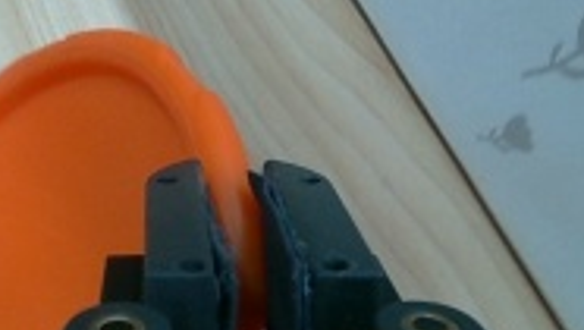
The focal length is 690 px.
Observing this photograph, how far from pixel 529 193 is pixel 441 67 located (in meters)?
0.050

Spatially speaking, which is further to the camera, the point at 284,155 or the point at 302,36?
the point at 302,36

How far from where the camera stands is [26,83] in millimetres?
186

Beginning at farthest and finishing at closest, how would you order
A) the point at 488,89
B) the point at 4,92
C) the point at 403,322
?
the point at 488,89 → the point at 4,92 → the point at 403,322

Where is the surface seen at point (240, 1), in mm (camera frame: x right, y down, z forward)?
(-21, -63, 265)

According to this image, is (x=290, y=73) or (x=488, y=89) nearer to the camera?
(x=488, y=89)

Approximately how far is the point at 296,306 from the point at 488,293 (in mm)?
168

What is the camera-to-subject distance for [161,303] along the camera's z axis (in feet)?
0.255

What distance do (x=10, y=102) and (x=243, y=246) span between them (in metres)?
0.118

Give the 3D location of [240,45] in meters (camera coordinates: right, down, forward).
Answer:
(-0.020, -0.044, 0.255)

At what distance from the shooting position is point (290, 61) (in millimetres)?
258

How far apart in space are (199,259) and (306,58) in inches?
7.31

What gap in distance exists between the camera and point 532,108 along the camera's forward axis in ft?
0.702

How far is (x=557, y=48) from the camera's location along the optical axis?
0.655ft

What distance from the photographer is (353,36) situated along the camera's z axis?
26.9 centimetres

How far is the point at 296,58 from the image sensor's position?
0.850 ft

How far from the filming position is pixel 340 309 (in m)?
0.080

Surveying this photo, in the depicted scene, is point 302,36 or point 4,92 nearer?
point 4,92

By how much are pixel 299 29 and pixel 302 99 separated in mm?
31

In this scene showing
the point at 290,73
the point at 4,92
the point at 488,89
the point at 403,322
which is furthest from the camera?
the point at 290,73

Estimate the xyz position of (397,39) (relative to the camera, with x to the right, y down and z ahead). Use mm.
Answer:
(37, -46, 258)

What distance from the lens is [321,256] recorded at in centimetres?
8.4

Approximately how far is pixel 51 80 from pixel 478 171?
0.467 ft
